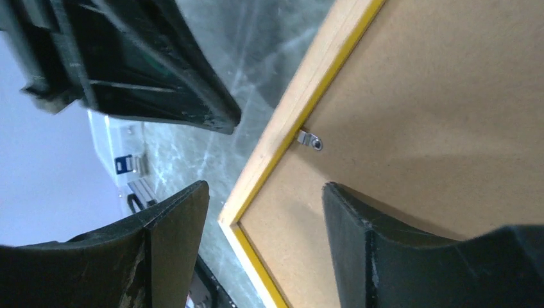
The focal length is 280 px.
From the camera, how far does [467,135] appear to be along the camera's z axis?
10.0 centimetres

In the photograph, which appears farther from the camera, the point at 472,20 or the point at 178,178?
the point at 178,178

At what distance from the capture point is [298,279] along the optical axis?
192 mm

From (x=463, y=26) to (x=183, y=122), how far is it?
0.142 meters

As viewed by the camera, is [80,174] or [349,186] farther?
[80,174]

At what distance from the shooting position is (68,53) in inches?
5.25

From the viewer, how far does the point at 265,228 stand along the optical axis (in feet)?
0.682

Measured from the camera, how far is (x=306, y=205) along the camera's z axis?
169 millimetres

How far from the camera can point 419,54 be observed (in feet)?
0.344

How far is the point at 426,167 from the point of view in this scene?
0.112 metres

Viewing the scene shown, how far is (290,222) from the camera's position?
185 mm

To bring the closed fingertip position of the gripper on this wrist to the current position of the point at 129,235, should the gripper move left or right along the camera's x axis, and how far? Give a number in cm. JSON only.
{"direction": "left", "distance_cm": 3.5}

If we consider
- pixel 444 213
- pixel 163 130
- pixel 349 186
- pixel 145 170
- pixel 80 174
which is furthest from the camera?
pixel 80 174

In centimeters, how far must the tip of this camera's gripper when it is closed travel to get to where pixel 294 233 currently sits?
5.2

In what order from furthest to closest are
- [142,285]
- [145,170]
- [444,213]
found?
1. [145,170]
2. [444,213]
3. [142,285]

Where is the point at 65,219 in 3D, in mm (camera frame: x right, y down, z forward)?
(-431, 135, 562)

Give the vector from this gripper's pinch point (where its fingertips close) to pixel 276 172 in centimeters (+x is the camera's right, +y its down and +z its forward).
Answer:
(0.6, -0.6, 3.5)

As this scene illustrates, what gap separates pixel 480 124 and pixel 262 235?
16.2cm

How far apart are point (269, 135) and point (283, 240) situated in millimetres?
78

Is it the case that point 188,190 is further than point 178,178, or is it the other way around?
point 178,178

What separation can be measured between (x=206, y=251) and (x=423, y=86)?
0.304 m

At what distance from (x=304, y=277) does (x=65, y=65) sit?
0.614ft

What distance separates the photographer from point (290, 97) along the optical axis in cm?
14.6

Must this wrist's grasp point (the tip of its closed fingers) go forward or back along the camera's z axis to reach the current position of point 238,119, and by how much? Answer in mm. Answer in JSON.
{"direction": "forward", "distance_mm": 22}

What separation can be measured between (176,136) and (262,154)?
18.3 centimetres

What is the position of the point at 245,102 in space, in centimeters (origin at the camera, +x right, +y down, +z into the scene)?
(-2.4, -3.8, 20.8)

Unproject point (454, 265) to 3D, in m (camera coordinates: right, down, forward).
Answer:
(0.029, 0.019, 0.045)
